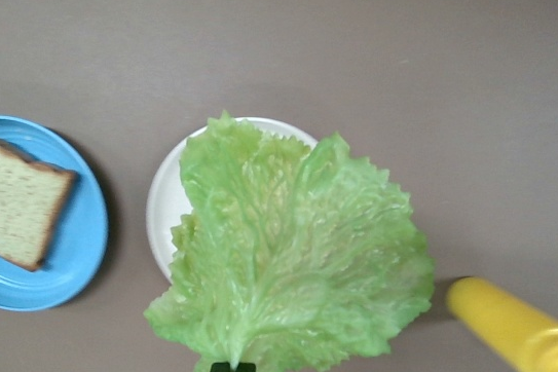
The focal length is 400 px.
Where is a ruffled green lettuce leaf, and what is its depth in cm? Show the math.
Location: (290, 252)
Opposite edges: (173, 242), (431, 294)
Size in pixels = √((431 - 173)² + (294 - 242)²) = 263 px
Actual size ≈ 10.0 cm
Distance = focal length × actual size / size in pixels = 400 × 10.0 / 263 = 15.2 cm
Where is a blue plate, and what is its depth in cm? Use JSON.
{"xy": [3, 291], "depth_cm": 42.2}
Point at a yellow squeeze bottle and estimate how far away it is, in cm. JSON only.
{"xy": [515, 337], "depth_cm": 29.6}
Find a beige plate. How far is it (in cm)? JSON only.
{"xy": [163, 206], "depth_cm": 39.6}
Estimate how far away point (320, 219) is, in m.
0.142
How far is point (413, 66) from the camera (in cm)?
37.4
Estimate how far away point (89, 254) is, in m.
0.406
